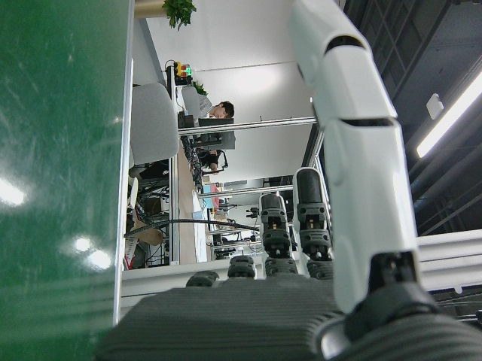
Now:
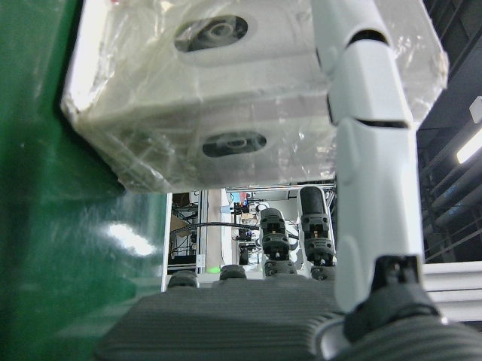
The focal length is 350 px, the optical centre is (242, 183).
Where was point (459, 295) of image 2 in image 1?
hidden
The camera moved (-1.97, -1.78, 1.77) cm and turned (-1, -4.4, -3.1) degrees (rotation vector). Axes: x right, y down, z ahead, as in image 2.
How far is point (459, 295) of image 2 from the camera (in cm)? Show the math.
In image 1: hidden, so can't triangulate
Depth by eye ≈ 39.0 cm
